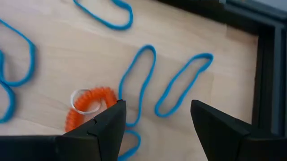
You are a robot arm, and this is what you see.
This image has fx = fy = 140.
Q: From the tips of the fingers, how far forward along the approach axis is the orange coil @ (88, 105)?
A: That'd be 1.1 centimetres.
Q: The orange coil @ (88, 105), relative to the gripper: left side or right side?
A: Should be left.
